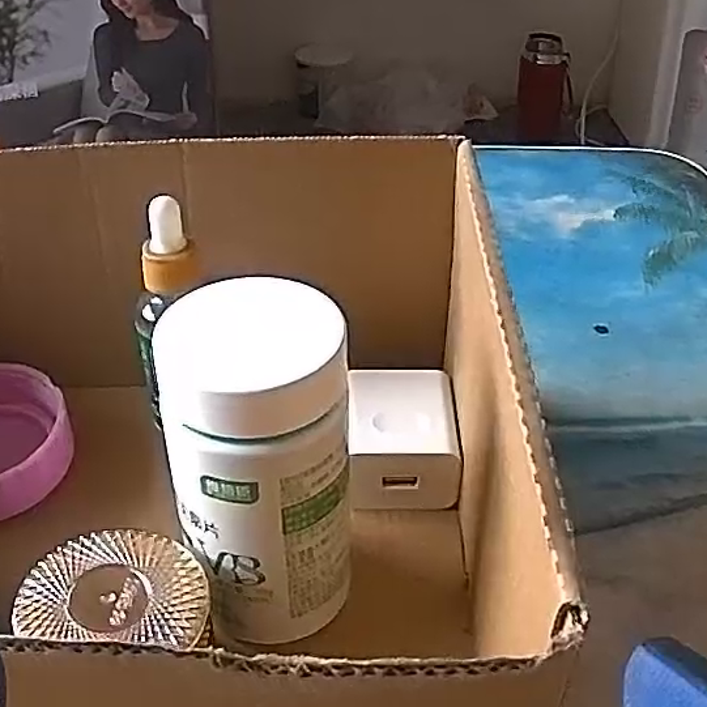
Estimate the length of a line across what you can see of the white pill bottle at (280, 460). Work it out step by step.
Physical size ≈ 5.1 cm
Edges: (169, 466), (349, 457)
Size in pixels = sqrt((349 - 169)^2 + (466 - 457)^2) = 180 px
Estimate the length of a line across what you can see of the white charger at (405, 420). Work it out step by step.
Physical size ≈ 5.6 cm
Edges: (405, 370), (405, 511)
Size in pixels = 511 - 370 = 141 px
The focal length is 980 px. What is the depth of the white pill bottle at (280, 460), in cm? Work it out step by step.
Distance from the camera = focal length * physical size / size in pixels = 980 * 5.1 / 180 = 27.8 cm
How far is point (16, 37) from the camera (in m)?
1.033
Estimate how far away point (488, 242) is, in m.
0.294
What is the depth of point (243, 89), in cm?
177.5
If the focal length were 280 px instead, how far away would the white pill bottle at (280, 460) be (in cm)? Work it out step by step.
Distance from the camera = focal length * physical size / size in pixels = 280 * 5.1 / 180 = 7.9 cm
